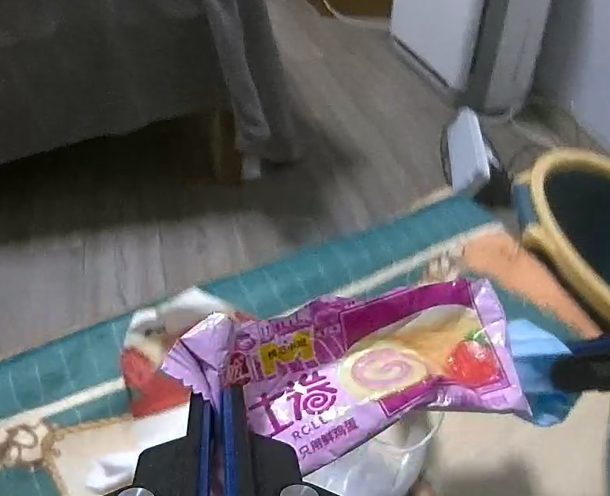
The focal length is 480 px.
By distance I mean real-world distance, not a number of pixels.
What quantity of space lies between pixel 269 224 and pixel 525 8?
31.09 inches

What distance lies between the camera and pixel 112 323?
30.2cm

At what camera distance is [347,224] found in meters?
0.756

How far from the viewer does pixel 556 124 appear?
3.531 ft

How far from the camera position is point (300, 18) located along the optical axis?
57.73 inches

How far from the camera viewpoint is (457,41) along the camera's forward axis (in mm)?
998

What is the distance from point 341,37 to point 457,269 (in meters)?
1.183

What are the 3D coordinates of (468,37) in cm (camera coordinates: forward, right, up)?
(96.8, 37.9, 46.8)

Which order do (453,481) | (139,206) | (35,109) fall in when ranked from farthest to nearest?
(139,206)
(35,109)
(453,481)

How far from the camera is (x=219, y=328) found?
0.410 feet

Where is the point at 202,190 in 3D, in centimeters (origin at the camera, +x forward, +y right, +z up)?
(78.2, -16.7, 9.6)

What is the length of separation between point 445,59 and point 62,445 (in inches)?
44.08

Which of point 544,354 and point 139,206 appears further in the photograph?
point 139,206

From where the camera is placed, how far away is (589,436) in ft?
0.904

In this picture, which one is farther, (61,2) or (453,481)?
(61,2)

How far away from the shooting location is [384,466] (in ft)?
0.840

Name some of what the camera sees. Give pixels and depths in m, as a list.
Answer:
- mask [536, 353]: 0.190 m
- purple snack wrapper [383, 372]: 0.136 m

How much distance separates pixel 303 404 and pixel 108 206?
70.0 centimetres
